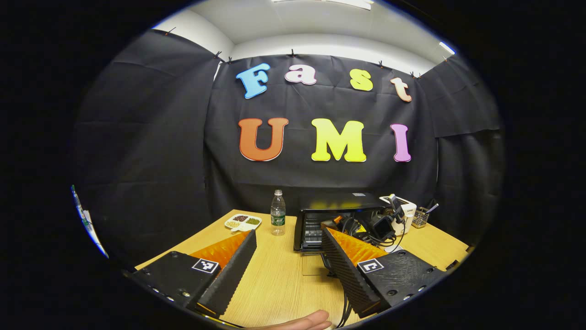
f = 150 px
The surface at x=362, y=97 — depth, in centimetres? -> About 81.2 centimetres.
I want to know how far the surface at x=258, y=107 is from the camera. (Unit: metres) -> About 0.831 metres.
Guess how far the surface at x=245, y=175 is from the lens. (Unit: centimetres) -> About 82.0 centimetres.
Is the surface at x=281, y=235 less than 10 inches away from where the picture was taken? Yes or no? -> No.
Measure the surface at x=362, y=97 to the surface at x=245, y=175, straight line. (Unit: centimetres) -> About 96.7 centimetres.
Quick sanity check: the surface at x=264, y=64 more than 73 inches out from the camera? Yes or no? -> No.
